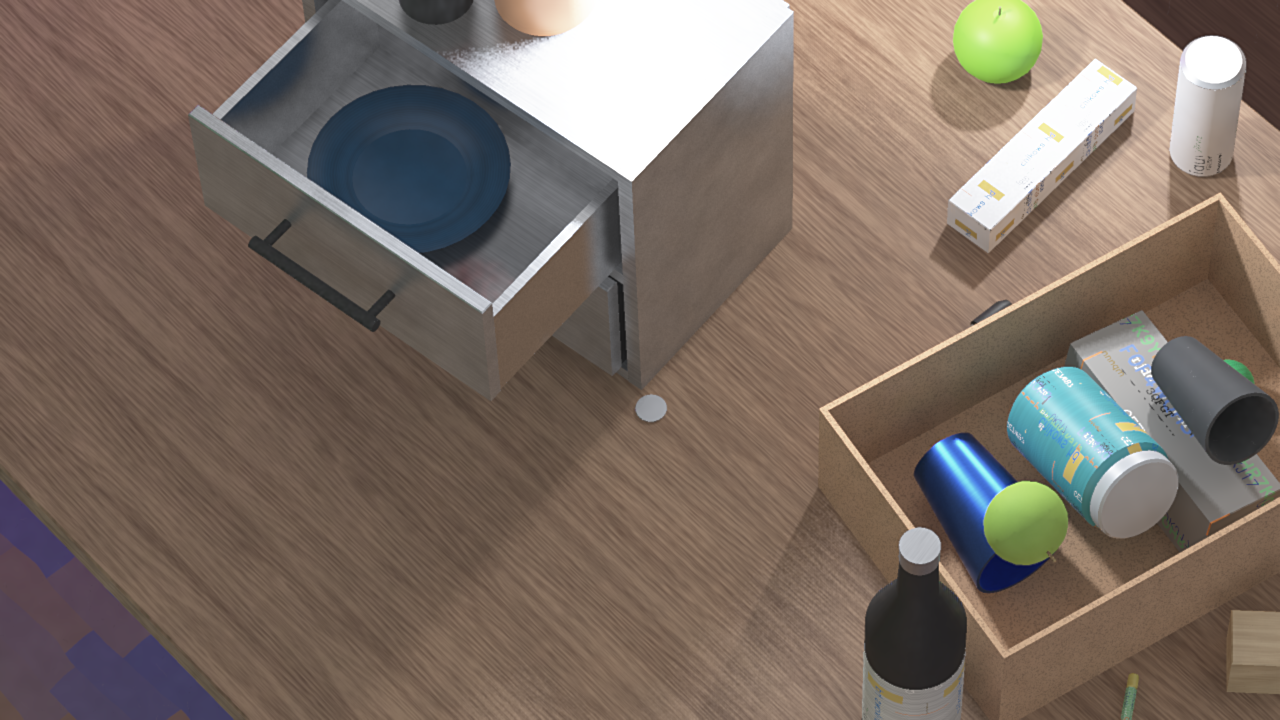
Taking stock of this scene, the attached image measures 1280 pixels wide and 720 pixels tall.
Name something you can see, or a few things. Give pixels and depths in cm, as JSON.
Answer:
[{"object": "bottle", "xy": [914, 640], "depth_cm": 347.9}, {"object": "coin", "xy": [651, 408], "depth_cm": 383.1}]

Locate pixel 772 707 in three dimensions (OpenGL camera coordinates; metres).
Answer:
(0.103, -0.271, -3.687)

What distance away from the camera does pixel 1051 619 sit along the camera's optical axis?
3.72 metres

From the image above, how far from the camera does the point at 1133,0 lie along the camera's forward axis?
4.59 meters

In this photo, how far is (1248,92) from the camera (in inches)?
178.01

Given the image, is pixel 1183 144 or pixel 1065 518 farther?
pixel 1183 144

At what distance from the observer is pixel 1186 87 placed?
3.84 m

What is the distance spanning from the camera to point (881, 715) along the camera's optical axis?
3578mm

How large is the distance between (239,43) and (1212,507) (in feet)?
3.10

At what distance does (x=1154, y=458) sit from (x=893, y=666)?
294 mm

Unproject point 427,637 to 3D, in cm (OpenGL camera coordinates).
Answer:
(-16.7, -21.9, -372.8)

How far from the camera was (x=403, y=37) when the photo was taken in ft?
12.05

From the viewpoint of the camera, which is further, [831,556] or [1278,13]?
[1278,13]

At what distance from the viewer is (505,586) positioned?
3750 millimetres

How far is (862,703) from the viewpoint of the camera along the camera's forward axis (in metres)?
3.62

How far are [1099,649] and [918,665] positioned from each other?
224 millimetres

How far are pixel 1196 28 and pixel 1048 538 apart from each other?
1044 mm
